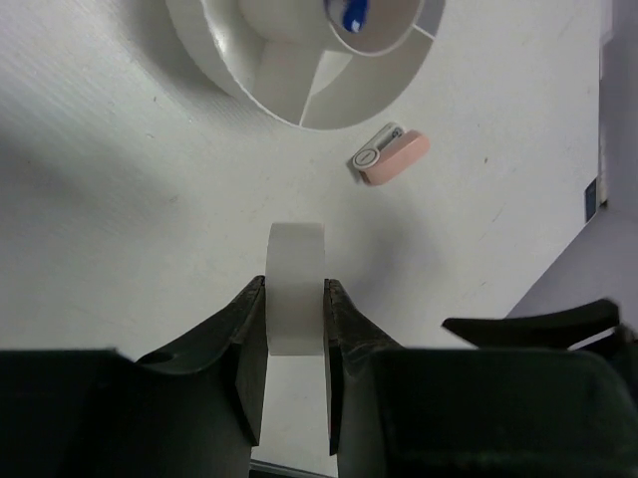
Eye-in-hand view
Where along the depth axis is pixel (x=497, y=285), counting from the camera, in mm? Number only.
663
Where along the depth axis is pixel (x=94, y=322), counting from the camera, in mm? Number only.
304
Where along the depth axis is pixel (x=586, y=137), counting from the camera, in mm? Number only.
592
